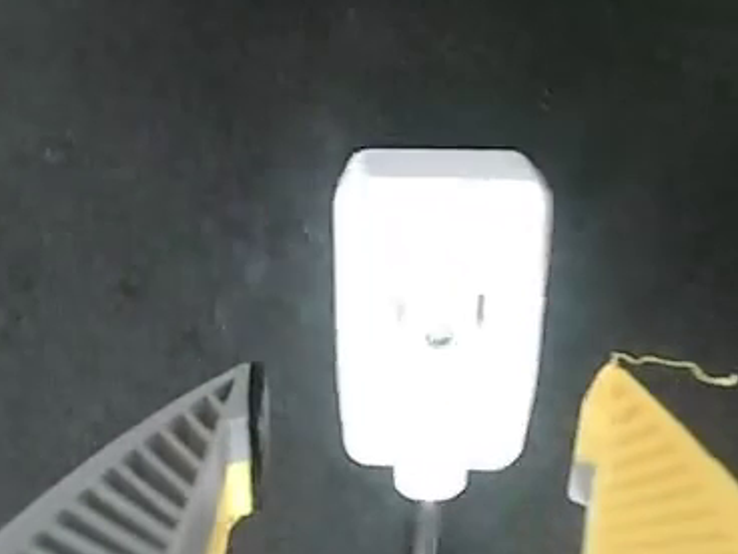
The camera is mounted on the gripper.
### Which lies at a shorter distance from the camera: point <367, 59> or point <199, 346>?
point <367, 59>

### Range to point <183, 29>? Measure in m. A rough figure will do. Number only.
0.16

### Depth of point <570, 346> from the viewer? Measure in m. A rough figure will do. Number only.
0.17

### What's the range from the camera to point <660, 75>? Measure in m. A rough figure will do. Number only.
0.15

